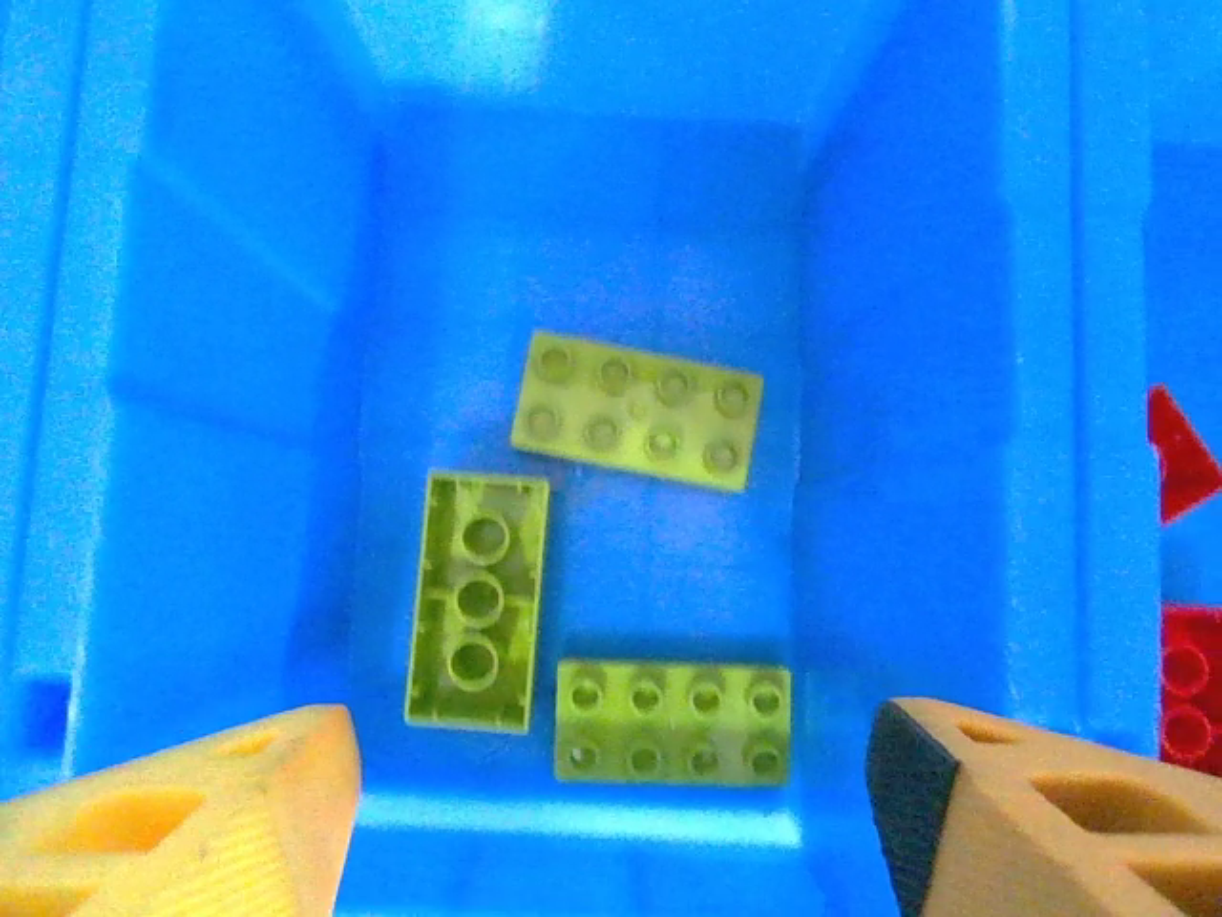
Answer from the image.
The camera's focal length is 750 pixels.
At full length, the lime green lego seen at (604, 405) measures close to 6 centimeters.
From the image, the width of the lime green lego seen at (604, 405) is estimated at 3 centimeters.
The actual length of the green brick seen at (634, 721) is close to 6 centimeters.
